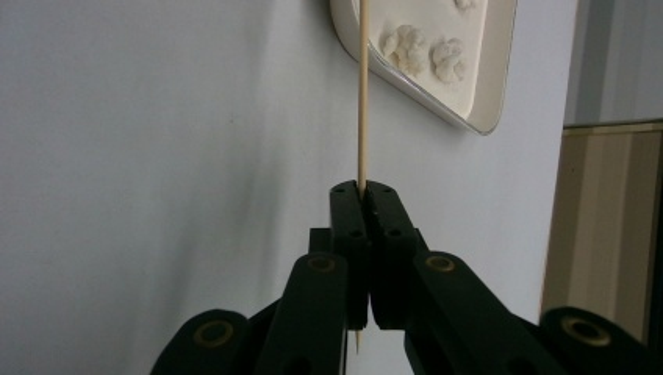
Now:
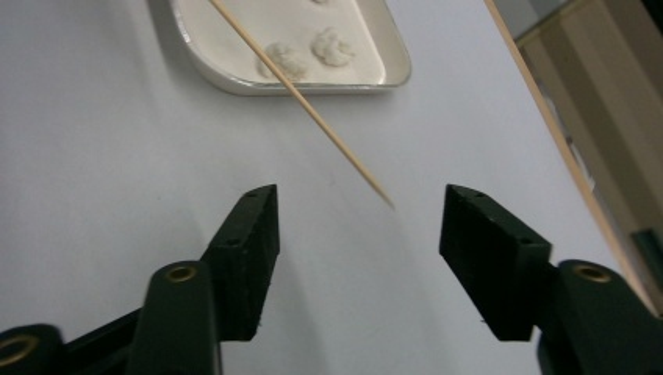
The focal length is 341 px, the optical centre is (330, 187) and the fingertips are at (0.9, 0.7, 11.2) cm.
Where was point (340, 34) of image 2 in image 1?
[463, 53]
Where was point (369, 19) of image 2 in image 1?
[487, 51]
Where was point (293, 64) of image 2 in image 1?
[417, 59]
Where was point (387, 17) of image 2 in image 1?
[503, 61]
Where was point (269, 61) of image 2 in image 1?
[398, 42]
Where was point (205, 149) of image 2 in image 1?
[296, 94]
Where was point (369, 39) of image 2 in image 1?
[475, 70]
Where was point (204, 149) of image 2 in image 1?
[295, 93]
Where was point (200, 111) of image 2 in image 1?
[311, 52]
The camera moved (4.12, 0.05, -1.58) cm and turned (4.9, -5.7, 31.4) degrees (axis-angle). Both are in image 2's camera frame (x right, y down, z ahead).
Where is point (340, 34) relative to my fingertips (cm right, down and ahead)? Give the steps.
Match in image 1: (463, 53)
Lens distortion: small
Corrected for the turn = (463, 53) rotated by (-4.9, 5.7, -31.4) degrees = (413, 23)
Parallax in x = 413 − 340 = 73 px
Pixels from centre = 413 − 330 = 83 px
Depth = (focal length × move right − pixels from centre × move ahead) ÷ parallax = (341 × 4.12 − 83 × (-1.58)) ÷ 73 = (1404.92 − (-131.14)) ÷ 73 = 1536.06 ÷ 73 = 21.0 cm
Right of the camera = (x − centre x) × depth ÷ focal length = (340 − 330) × 21.0 ÷ 341 = 0.6 cm
Down from the camera = (y − centre y) × depth ÷ focal length = (34 − 187) × 21.0 ÷ 341 = -9.4 cm
From the fingertips = (right, down, depth) − fingertips = (0.6, -9.4, 21.0) − (0.9, 0.7, 11.2) = (-0.3, -10.1, 9.8) cm
Between the fingers? no
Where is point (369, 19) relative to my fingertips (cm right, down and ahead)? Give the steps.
Match in image 1: (487, 51)
Lens distortion: small
Corrected for the turn = (487, 51) rotated by (-4.9, 5.7, -31.4) degrees = (433, 8)
Parallax in x = 433 − 369 = 64 px
Pixels from centre = 433 − 330 = 103 px
Depth = (focal length × move right − pixels from centre × move ahead) ÷ parallax = (341 × 4.12 − 103 × (-1.58)) ÷ 64 = (1404.92 − (-162.74)) ÷ 64 = 1567.66 ÷ 64 = 24.5 cm
Right of the camera = (x − centre x) × depth ÷ focal length = (369 − 330) × 24.5 ÷ 341 = 2.8 cm
Down from the camera = (y − centre y) × depth ÷ focal length = (19 − 187) × 24.5 ÷ 341 = -12.1 cm
From the fingertips = (right, down, depth) − fingertips = (2.8, -12.1, 24.5) − (0.9, 0.7, 11.2) = (1.9, -12.8, 13.3) cm
Between the fingers? no
